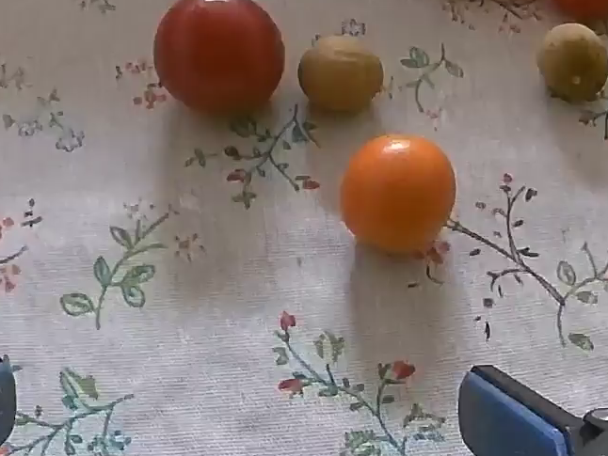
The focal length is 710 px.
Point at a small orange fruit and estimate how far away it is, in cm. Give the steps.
Pixel: (397, 191)
Opposite edges: (397, 135), (397, 254)
Size in the image = 254 - 135 = 119 px
Physical size ≈ 3.3 cm
Distance from the camera = focal length × physical size / size in the image = 710 × 3.3 / 119 = 19.7 cm
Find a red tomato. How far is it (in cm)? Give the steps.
Pixel: (220, 51)
Opposite edges: (153, 53), (283, 53)
Size in the image = 283 - 153 = 130 px
Physical size ≈ 4.2 cm
Distance from the camera = focal length × physical size / size in the image = 710 × 4.2 / 130 = 22.9 cm
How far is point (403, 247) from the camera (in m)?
0.194
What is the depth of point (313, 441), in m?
0.174
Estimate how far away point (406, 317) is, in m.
0.192
